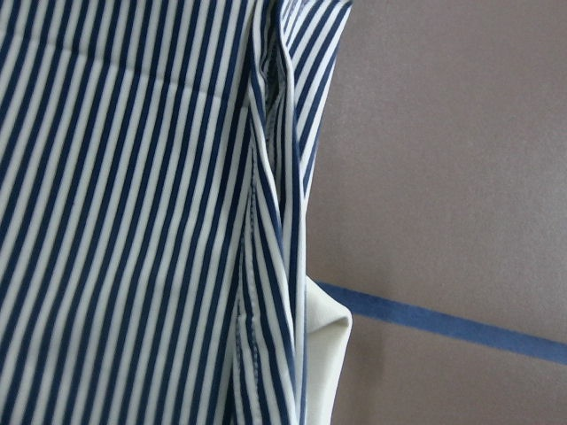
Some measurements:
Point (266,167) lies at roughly 17 cm from the camera.
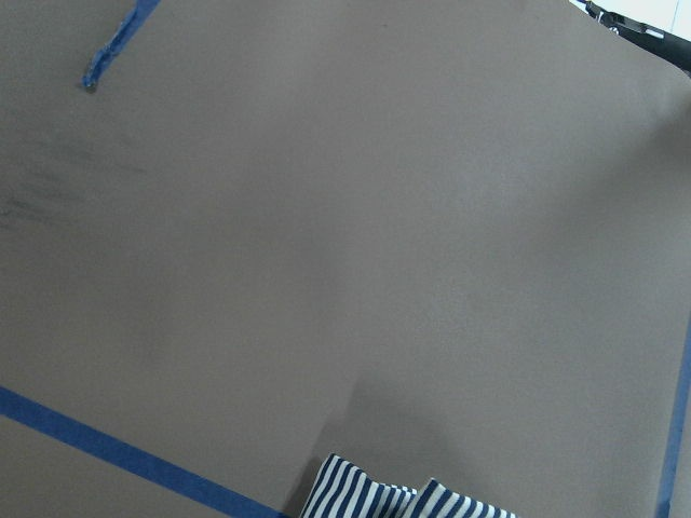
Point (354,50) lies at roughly 31 cm from the camera.
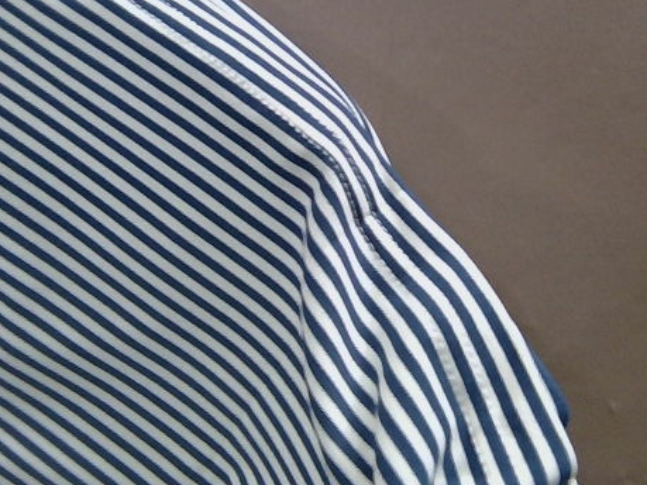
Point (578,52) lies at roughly 21 cm from the camera.
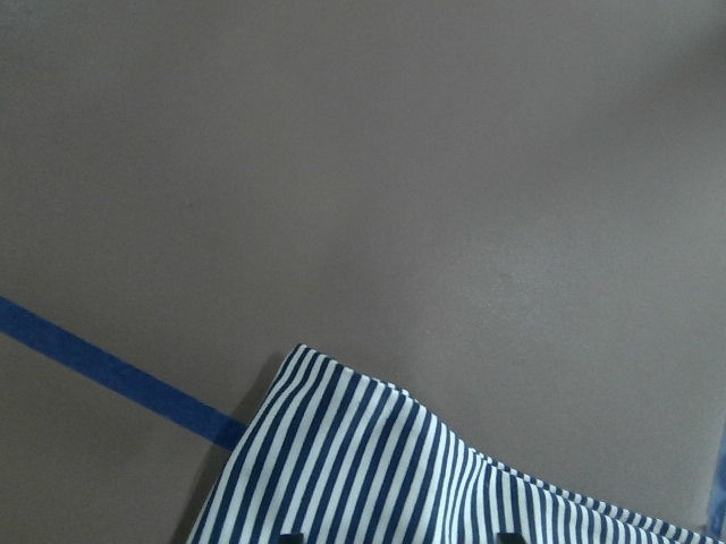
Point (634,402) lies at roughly 24 cm from the camera.
